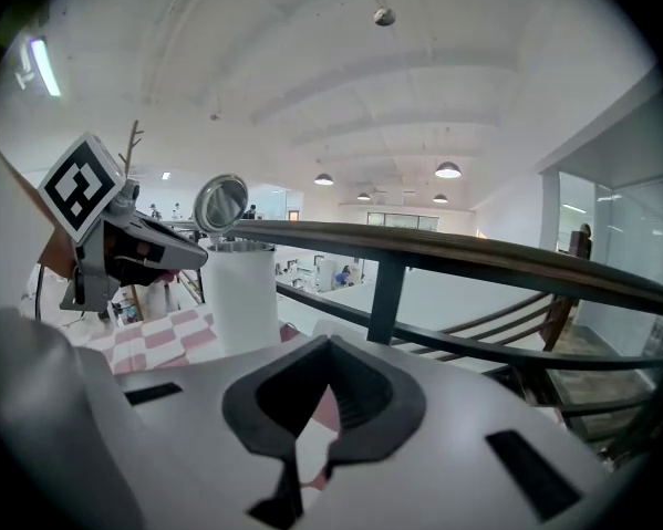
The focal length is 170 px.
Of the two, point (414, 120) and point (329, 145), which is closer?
point (414, 120)

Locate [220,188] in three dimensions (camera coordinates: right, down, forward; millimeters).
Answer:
(-205, -139, 257)

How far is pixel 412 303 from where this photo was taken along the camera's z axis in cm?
172.2

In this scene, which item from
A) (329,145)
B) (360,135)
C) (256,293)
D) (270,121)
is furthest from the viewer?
(329,145)

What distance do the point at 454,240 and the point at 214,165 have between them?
483.8 cm

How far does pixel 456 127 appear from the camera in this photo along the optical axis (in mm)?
2450

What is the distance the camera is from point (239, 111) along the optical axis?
272.6 cm

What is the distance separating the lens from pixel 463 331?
1.413 metres

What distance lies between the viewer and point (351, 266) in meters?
7.522

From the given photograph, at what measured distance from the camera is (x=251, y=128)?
330.1cm

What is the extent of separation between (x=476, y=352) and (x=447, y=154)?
518.7 cm

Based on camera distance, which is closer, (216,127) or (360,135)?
(216,127)

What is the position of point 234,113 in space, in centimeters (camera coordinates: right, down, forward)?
(-235.0, -360.0, 275.6)

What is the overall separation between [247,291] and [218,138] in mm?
4739

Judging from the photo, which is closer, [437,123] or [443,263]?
[443,263]

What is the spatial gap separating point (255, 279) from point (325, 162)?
6102mm

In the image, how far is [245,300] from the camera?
27.0cm

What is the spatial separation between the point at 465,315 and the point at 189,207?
6.206 m

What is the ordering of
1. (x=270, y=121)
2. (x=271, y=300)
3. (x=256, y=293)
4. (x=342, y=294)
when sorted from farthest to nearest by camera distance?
(x=270, y=121) → (x=342, y=294) → (x=271, y=300) → (x=256, y=293)

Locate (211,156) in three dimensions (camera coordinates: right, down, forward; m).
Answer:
(-2.868, -2.557, 3.016)

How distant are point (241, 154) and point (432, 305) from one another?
5089 millimetres

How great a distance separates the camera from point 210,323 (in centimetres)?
40.2

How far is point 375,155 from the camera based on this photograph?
171.63 inches
